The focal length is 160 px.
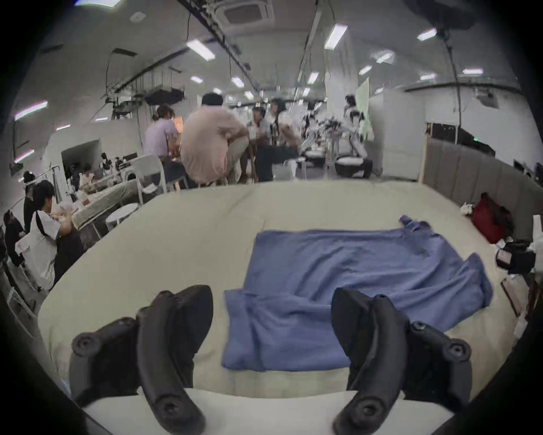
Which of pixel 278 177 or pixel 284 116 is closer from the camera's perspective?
pixel 284 116

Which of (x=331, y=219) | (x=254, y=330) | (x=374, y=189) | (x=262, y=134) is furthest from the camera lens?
(x=262, y=134)

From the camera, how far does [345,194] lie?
0.704 metres

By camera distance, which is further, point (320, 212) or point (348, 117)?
point (348, 117)

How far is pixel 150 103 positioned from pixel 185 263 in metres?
7.324

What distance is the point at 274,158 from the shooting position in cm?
189.7

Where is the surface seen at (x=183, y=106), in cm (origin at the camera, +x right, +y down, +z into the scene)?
(-360.8, -455.3, 493.9)

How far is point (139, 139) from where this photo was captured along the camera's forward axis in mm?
4726

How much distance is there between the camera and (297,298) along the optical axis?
27.0 cm

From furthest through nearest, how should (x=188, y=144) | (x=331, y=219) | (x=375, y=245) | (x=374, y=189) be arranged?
(x=188, y=144)
(x=374, y=189)
(x=331, y=219)
(x=375, y=245)

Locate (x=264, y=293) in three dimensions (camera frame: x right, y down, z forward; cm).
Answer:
(-1.5, 14.4, 28.8)

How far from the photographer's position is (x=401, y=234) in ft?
1.257

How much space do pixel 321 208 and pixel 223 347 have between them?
0.537 metres

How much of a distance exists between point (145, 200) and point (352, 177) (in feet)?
10.324

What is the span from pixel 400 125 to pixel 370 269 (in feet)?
10.836

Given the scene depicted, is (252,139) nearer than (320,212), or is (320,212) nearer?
(320,212)

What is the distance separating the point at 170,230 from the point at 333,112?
5.908m

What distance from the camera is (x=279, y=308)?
254 millimetres

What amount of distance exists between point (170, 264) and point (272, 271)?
27.3cm

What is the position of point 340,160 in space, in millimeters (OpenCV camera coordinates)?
(1252, -1049, 2654)

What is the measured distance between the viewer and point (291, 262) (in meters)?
0.357

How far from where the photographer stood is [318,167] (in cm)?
348.4

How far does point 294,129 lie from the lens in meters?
1.631
